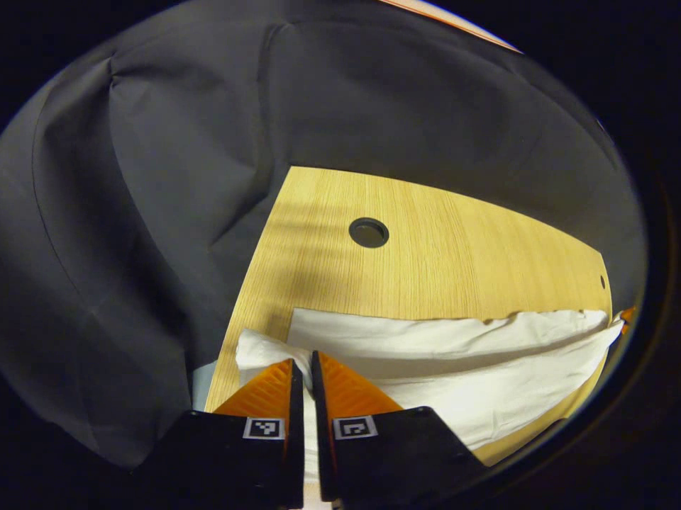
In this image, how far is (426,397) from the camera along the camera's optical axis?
7.47 inches

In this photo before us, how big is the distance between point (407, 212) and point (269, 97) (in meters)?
0.297

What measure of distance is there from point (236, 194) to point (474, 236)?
15.99 inches

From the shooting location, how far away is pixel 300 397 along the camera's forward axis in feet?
0.270

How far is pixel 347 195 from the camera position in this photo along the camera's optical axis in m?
0.369

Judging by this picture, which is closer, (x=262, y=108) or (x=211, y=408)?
(x=211, y=408)

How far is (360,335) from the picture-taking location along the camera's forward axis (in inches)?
9.32

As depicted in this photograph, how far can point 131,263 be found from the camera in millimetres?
270

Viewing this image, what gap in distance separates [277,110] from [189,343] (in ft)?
2.414

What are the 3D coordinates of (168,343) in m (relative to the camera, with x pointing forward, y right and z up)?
(0.430, -0.445, -0.270)

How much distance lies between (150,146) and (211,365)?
904 millimetres

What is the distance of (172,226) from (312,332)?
0.279 meters

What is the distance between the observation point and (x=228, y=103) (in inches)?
8.07

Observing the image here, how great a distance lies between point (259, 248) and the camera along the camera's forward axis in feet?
0.961

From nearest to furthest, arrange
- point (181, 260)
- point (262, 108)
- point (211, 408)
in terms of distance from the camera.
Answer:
point (211, 408)
point (262, 108)
point (181, 260)

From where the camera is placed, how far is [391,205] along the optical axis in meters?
0.367

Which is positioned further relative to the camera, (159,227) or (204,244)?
(204,244)

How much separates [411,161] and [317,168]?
0.572 feet

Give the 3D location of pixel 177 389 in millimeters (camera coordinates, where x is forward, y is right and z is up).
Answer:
(480, -519, -519)

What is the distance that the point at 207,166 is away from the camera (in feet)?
0.843

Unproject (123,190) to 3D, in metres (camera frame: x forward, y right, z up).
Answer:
(0.197, -0.301, 0.110)

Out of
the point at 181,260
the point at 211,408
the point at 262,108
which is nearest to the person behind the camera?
the point at 211,408

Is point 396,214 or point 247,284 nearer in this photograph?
point 247,284
